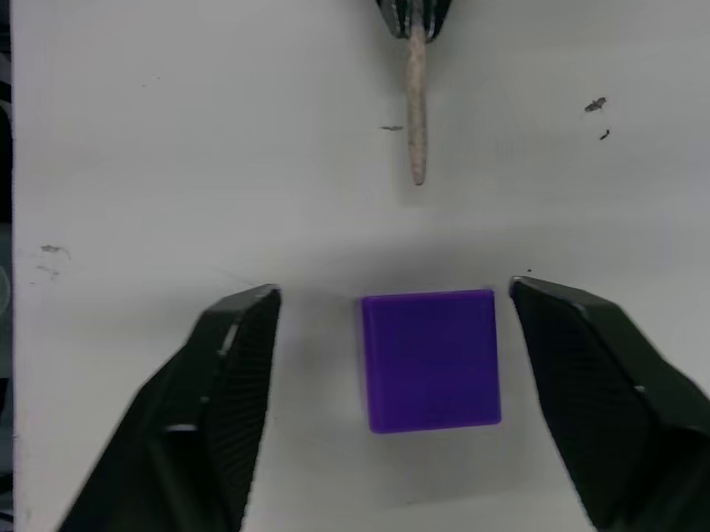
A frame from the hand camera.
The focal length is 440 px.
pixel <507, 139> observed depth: 12.4 cm.
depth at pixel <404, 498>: 10.9 cm.
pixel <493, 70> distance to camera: 12.6 cm.
